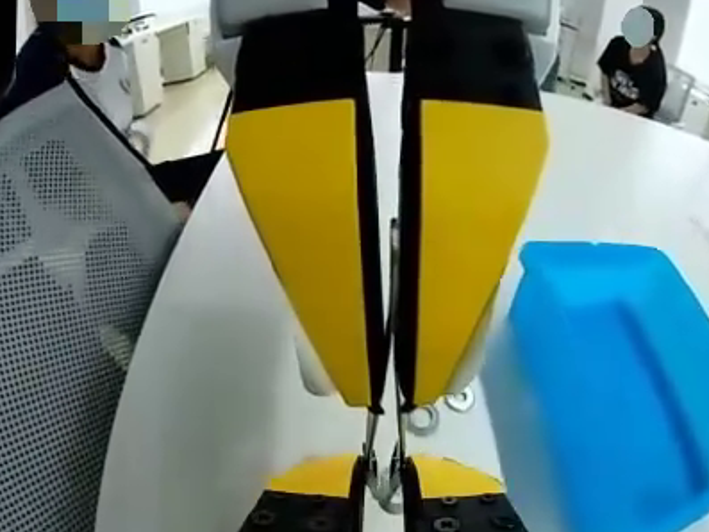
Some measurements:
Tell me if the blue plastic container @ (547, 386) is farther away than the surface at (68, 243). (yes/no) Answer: no
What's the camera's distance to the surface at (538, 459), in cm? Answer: Around 15.3 cm.
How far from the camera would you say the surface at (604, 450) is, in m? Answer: Its depth is about 0.148 m.
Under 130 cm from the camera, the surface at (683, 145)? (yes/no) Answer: yes
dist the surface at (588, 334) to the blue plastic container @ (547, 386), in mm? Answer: Roughly 69 mm in a straight line.
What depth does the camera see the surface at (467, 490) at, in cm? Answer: I'd say 7.8 cm.
